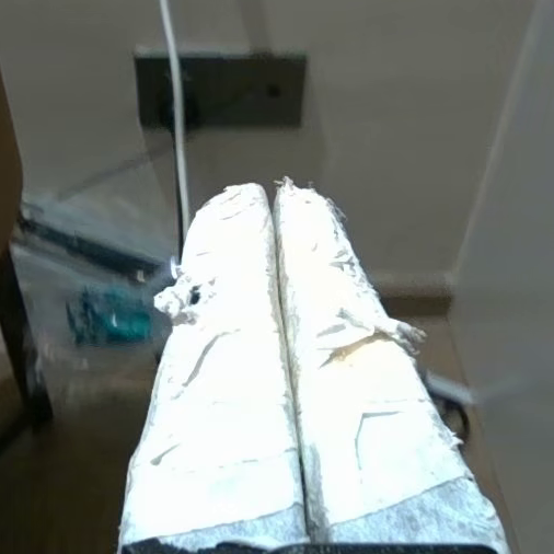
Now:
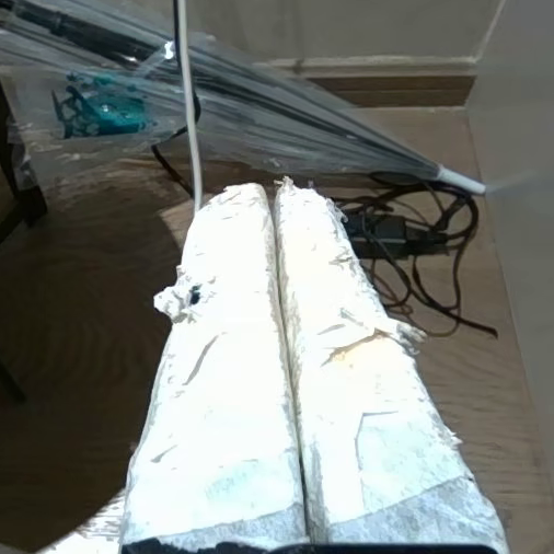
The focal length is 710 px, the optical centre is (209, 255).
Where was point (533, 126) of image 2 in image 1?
[509, 336]
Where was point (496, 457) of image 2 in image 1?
out of view
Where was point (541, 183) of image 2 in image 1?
[522, 389]
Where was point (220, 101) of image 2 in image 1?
hidden
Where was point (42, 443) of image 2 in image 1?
out of view
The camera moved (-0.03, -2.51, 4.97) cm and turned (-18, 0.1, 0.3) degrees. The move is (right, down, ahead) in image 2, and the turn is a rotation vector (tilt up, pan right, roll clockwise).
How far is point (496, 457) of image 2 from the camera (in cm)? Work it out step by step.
Same point in image 1: out of view, so can't triangulate
Depth: about 70.0 cm
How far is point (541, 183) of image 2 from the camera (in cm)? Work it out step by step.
Same point in image 1: (522, 389)
Lens distortion: small
With the camera's turn undone = (522, 389) rotated by (18, -0.1, -0.3) degrees = (518, 162)
Disparity in x = 518 - 541 = -23 px
Pixels from centre = 518 - 209 = 309 px
Depth = (focal length * move right - pixels from centre * move ahead) / disparity = (710 * (-0.03) - 309 * 4.97) / (-23) = (-21.3 - 1535.73) / (-23) = -1557.03 / (-23) = 67.7 cm
